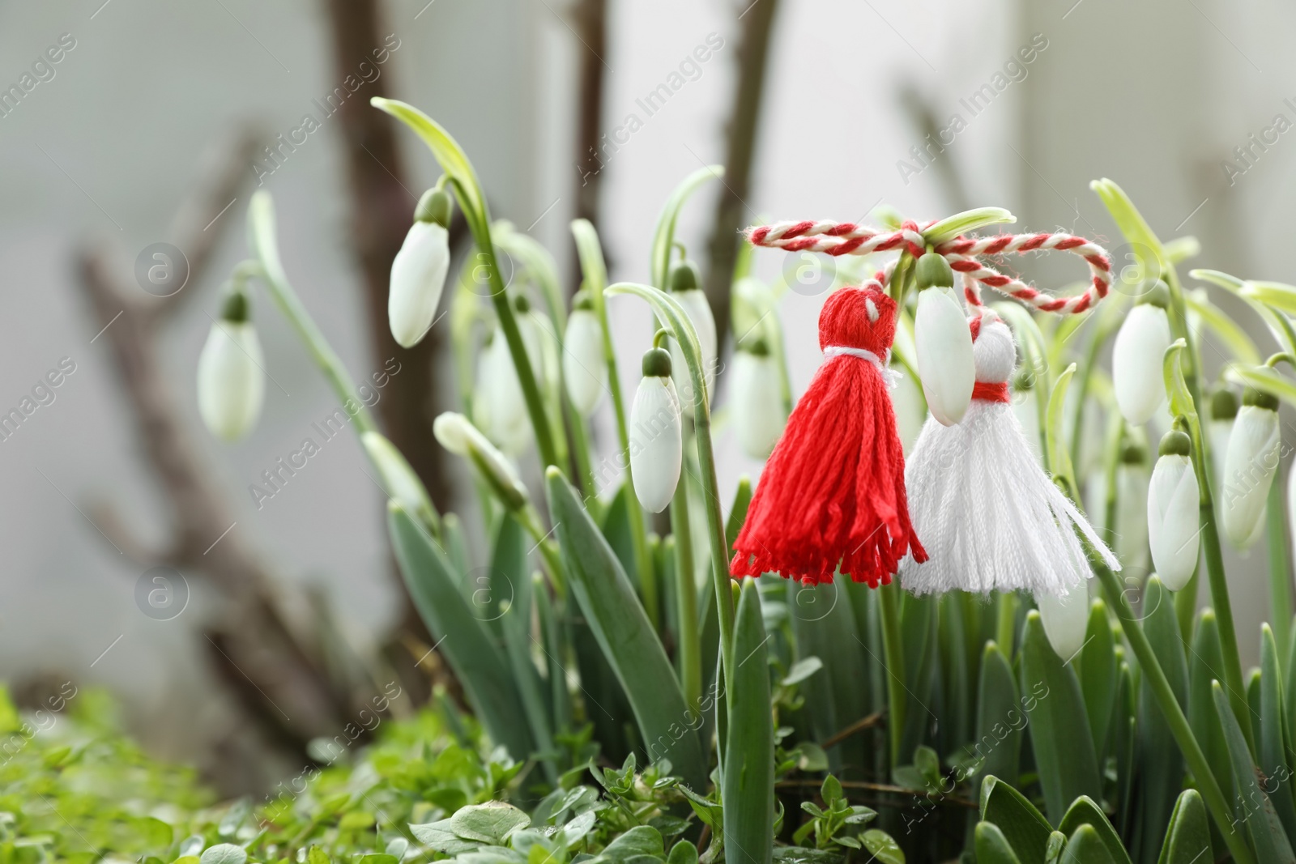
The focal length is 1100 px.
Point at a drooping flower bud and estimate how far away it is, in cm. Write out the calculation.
Pixel: (943, 342)
Endpoints: (931, 253), (952, 425)
Size in the image = sqrt((952 - 931)**2 + (425 - 253)**2) = 173 px
Physical size ~ 2.3 cm
Distance from the camera = focal length * physical size / size in the image = 1100 * 2.3 / 173 = 14.6 cm
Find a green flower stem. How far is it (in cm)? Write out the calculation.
Pixel: (1207, 522)
Endpoints: (1172, 274), (1254, 751)
Size in the image = sqrt((1254 - 1172)**2 + (751 - 274)**2) = 484 px
Physical size ~ 7.5 cm
Distance from the camera = focal length * physical size / size in the image = 1100 * 7.5 / 484 = 17.0 cm
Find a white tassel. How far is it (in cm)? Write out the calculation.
Pixel: (991, 498)
Endpoints: (972, 324), (1008, 589)
Size in the image = sqrt((1008 - 972)**2 + (589 - 324)**2) = 267 px
Physical size ~ 3.7 cm
Distance from the camera = focal length * physical size / size in the image = 1100 * 3.7 / 267 = 15.2 cm
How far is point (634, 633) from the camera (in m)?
0.184
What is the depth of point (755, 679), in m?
0.156
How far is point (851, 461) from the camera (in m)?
0.144
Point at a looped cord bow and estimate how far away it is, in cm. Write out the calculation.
Pixel: (950, 253)
Endpoints: (748, 229), (1111, 278)
Size in the image = sqrt((1111 - 748)**2 + (278 - 229)**2) = 366 px
Physical size ~ 5.1 cm
Distance from the camera = focal length * physical size / size in the image = 1100 * 5.1 / 366 = 15.3 cm
